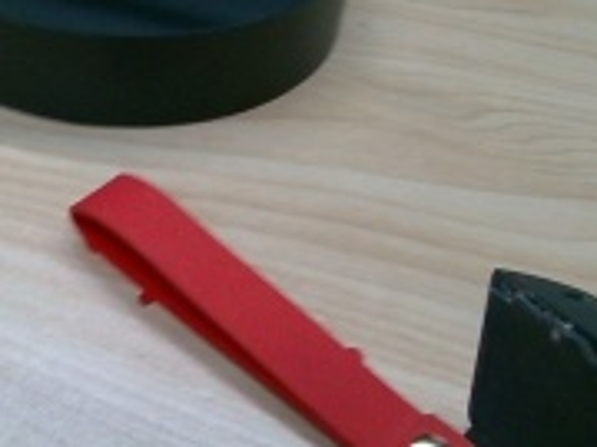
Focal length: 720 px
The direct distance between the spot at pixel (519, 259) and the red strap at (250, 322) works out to 7.6 cm.
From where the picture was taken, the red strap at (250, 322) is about 15.5 cm away.
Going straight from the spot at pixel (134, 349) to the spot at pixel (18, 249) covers 4.1 cm.
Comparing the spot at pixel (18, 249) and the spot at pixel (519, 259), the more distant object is the spot at pixel (519, 259).
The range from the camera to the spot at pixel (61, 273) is 16.3 cm.
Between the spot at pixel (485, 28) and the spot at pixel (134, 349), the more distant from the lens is the spot at pixel (485, 28).
